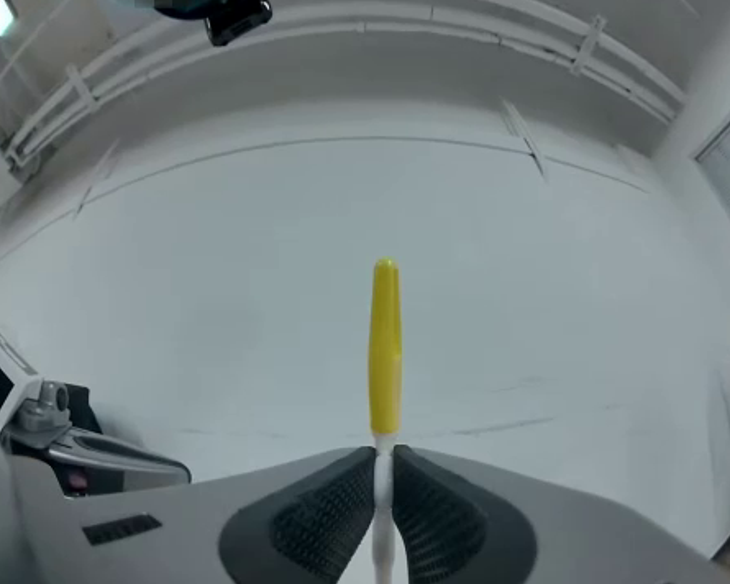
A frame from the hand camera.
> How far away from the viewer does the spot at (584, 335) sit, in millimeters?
623 millimeters
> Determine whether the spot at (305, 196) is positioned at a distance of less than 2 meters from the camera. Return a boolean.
true
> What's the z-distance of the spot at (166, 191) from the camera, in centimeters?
95.6 centimeters
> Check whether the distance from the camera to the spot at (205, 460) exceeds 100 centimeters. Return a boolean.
false
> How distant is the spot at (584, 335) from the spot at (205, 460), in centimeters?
118.9 centimeters
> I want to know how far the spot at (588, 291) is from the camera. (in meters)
0.693 meters
